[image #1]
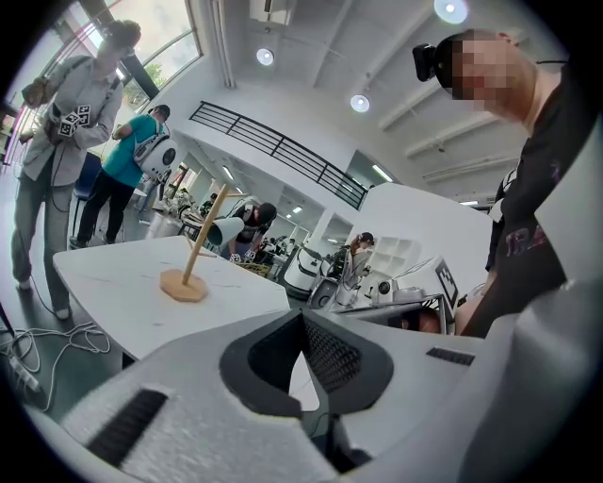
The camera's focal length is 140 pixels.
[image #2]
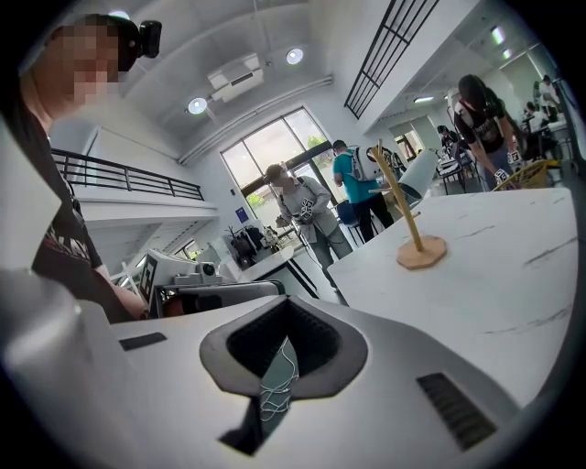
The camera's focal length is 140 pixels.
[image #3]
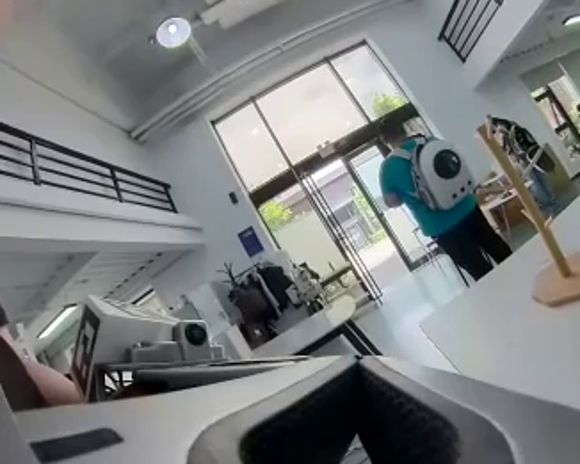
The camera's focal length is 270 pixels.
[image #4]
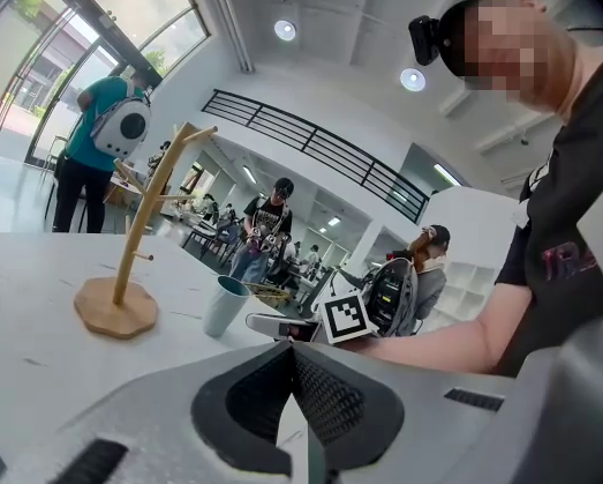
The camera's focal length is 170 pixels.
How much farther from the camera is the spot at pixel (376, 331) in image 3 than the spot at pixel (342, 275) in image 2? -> 2.44 meters
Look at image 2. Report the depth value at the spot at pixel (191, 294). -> about 0.12 meters
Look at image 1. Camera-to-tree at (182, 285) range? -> about 0.35 meters
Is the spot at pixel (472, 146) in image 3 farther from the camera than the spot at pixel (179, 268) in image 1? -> yes
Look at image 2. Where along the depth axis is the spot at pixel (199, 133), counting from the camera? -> about 3.51 meters
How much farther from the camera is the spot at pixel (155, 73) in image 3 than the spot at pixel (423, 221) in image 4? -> 1.21 meters
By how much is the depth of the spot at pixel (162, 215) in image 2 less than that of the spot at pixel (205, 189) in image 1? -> 2.62 meters
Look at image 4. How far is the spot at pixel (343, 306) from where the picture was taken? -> about 0.24 meters
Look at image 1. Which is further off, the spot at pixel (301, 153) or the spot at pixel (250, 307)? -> the spot at pixel (301, 153)
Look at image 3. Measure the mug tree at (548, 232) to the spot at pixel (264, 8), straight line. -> about 5.19 meters
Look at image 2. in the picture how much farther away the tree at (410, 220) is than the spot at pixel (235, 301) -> about 0.20 meters
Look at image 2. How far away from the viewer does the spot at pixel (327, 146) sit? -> about 4.08 meters
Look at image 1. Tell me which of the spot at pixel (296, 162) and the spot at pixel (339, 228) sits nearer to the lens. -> the spot at pixel (296, 162)
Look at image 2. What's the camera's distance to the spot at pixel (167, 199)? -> about 2.42 meters
